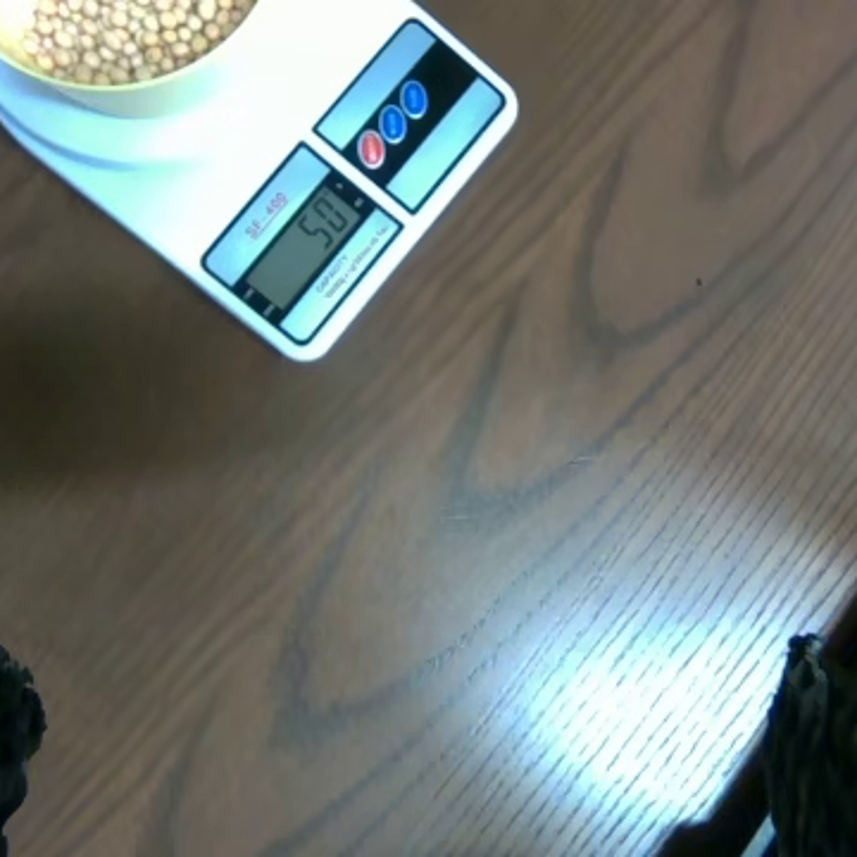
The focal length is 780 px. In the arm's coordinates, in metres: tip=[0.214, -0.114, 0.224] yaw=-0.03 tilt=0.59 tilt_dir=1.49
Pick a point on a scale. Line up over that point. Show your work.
Scale: at (284, 167)
Where the gripper would land: (386, 582)
Gap right in the picture ≈ -0.045 m
Gap up in the picture ≈ 0.170 m
Picture right, in the arm's axes = (cos(yaw), sin(yaw)) = (cos(-0.03), sin(-0.03)) = (1.000, -0.030)
Picture up, in the arm's axes = (-sin(yaw), cos(yaw)) = (0.030, 1.000)
Move = gap right × picture right + gap up × picture up = -0.045 × (1.000, -0.030) + 0.170 × (0.030, 1.000) = (-0.040, 0.171) m
New position = tip + move = (0.214, -0.114) + (-0.040, 0.171) = (0.174, 0.057) m
Distance to move = √((-0.040)² + 0.171²) = 0.176 m
Lined up already (within 0.02 m)? 0.176 ≥ 0.02, so no
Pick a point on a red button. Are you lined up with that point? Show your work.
Red button: at (372, 146)
Where the gripper would land: (386, 582)
Gap right in the picture ≈ -0.009 m
Gap up in the picture ≈ 0.182 m
Picture right, in the arm's axes = (cos(yaw), sin(yaw)) = (cos(-0.03), sin(-0.03)) = (1.000, -0.030)
Picture up, in the arm's axes = (-sin(yaw), cos(yaw)) = (0.030, 1.000)
Move = gap right × picture right + gap up × picture up = -0.009 × (1.000, -0.030) + 0.182 × (0.030, 1.000) = (-0.004, 0.182) m
New position = tip + move = (0.214, -0.114) + (-0.004, 0.182) = (0.210, 0.068) m
Distance to move = √((-0.004)² + 0.182²) = 0.182 m
Lined up (within 0.02 m)? 0.182 ≥ 0.02, so no
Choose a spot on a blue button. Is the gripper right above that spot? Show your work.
Blue button: at (415, 96)
Where the gripper would land: (386, 582)
Gap right in the picture ≈ 0.009 m
Gap up in the picture ≈ 0.205 m
Picture right, in the arm's axes = (cos(yaw), sin(yaw)) = (cos(-0.03), sin(-0.03)) = (1.000, -0.030)
Picture up, in the arm's axes = (-sin(yaw), cos(yaw)) = (0.030, 1.000)
Move = gap right × picture right + gap up × picture up = 0.009 × (1.000, -0.030) + 0.205 × (0.030, 1.000) = (0.015, 0.205) m
New position = tip + move = (0.214, -0.114) + (0.015, 0.205) = (0.229, 0.091) m
Distance to move = √(0.015² + 0.205²) = 0.206 m
Lined up (within 0.02 m)? 0.206 ≥ 0.02, so no
